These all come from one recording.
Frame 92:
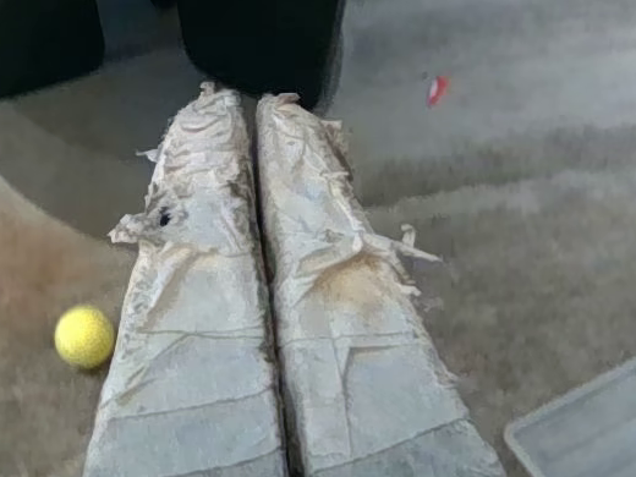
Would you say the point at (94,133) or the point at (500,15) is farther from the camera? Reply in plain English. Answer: Depth comparison of the point at (94,133) and the point at (500,15): the farther is the point at (500,15).
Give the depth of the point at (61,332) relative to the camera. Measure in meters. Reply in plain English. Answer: The point at (61,332) is at a depth of 0.841 m.
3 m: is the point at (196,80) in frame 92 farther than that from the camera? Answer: No
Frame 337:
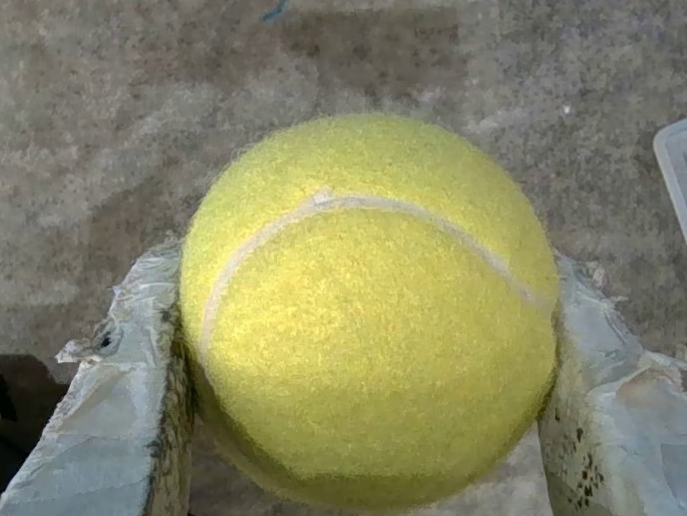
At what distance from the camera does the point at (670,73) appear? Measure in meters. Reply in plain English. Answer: Seen from the camera, the point at (670,73) lies at a depth of 0.539 m.
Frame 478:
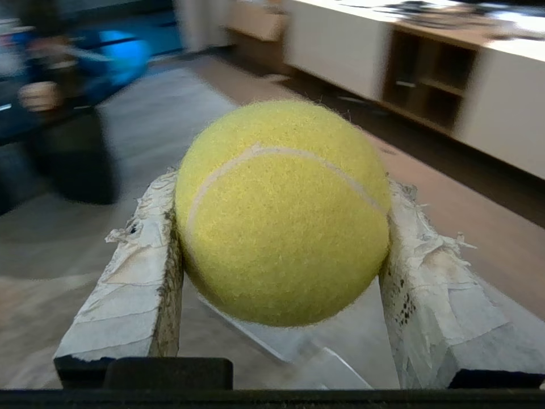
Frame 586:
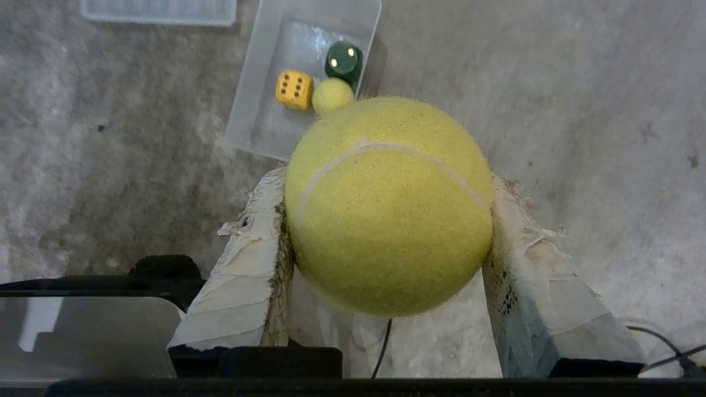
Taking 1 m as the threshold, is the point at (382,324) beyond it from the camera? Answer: No
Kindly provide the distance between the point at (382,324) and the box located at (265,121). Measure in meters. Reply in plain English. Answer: The direct distance between the point at (382,324) and the box located at (265,121) works out to 0.396 m.
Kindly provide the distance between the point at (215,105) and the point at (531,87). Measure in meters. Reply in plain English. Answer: A string stretched from the point at (215,105) to the point at (531,87) would measure 0.530 m.
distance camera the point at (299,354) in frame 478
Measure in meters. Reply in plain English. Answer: In camera coordinates, the point at (299,354) in frame 478 has a depth of 0.798 m.
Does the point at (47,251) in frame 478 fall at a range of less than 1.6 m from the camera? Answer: Yes
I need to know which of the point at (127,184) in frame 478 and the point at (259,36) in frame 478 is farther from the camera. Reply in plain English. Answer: Between the point at (127,184) in frame 478 and the point at (259,36) in frame 478, the one lying at greater depth is the point at (259,36) in frame 478.
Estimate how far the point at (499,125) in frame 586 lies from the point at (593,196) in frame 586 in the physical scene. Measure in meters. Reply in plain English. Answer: Measured in 3D, the distance from the point at (593,196) in frame 586 to the point at (499,125) in frame 586 is 0.188 m.
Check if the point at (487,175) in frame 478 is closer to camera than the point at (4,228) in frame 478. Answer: No
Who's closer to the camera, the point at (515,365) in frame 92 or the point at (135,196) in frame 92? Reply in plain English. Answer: From the camera's viewpoint, the closer of the point at (515,365) in frame 92 and the point at (135,196) in frame 92 is the point at (515,365) in frame 92.
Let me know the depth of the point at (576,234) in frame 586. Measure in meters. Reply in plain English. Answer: The image puts the point at (576,234) in frame 586 at a depth of 0.575 m.
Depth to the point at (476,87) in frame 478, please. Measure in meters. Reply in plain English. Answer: From the lens, the point at (476,87) in frame 478 is about 1.129 m away.
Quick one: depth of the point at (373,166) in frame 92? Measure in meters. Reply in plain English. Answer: Relative to the camera, the point at (373,166) in frame 92 sits at a depth of 1.070 m.
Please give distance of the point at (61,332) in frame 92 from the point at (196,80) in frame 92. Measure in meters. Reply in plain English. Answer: A straight line from the point at (61,332) in frame 92 to the point at (196,80) in frame 92 would be 0.497 m long.
